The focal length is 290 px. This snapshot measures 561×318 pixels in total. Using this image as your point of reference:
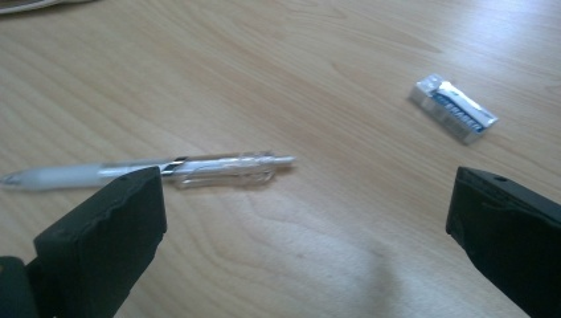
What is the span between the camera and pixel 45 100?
0.178 m

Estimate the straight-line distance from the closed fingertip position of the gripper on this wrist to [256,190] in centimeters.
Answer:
3.9

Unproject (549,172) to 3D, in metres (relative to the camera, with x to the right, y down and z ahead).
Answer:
(0.137, 0.007, 0.146)

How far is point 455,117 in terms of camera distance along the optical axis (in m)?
0.153

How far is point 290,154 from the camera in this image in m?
0.154

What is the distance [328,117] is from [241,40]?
89 mm

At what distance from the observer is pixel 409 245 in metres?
0.129

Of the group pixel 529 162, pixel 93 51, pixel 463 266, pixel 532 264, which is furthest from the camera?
pixel 93 51

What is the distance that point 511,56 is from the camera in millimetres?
189

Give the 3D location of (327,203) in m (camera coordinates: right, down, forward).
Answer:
(0.023, 0.022, 0.140)

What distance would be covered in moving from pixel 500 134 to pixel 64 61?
10.93 inches

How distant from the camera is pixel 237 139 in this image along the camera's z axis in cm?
16.0

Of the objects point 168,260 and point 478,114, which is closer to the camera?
point 168,260

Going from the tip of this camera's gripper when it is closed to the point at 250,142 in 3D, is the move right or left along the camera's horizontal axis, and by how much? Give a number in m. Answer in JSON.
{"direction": "left", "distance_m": 0.025}

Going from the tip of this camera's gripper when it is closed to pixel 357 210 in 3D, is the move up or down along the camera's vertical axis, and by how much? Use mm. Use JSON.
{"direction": "down", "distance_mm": 18}

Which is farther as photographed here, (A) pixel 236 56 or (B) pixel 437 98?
(A) pixel 236 56

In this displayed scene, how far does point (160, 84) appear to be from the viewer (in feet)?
0.598

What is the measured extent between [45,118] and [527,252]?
0.226 m

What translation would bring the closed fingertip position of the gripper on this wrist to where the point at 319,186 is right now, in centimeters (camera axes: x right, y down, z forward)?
(1.1, 0.7, 3.2)

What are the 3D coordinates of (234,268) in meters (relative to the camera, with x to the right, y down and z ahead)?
(-0.020, 0.048, 0.126)

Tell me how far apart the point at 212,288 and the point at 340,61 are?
0.502ft

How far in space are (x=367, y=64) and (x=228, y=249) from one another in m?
0.143

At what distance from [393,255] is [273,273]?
0.054 m

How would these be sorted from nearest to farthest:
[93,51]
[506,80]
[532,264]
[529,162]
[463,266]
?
[532,264], [463,266], [529,162], [506,80], [93,51]

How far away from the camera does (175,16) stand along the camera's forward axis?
0.217 meters

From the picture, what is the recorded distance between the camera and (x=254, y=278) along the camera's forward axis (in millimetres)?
124
